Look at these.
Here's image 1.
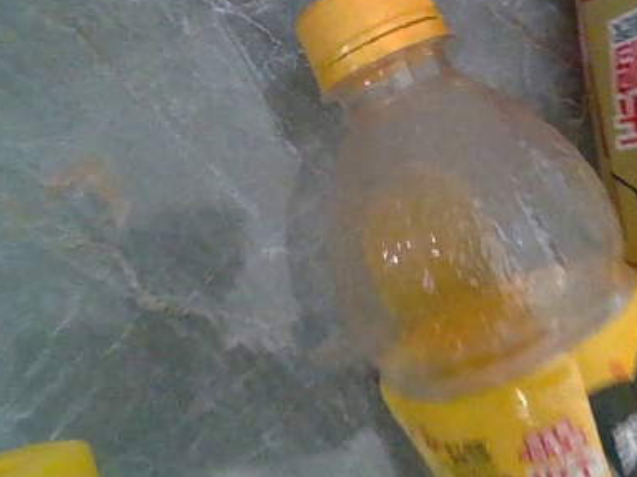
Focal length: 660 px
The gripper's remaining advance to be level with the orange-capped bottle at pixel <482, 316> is 3.4 centimeters.
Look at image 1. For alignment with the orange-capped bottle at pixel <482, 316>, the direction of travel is right.
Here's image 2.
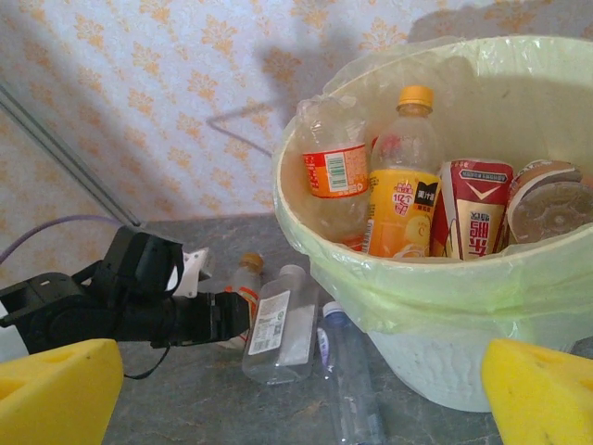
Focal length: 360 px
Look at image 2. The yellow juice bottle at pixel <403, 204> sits 23.0 centimeters from the gripper's fingertips.
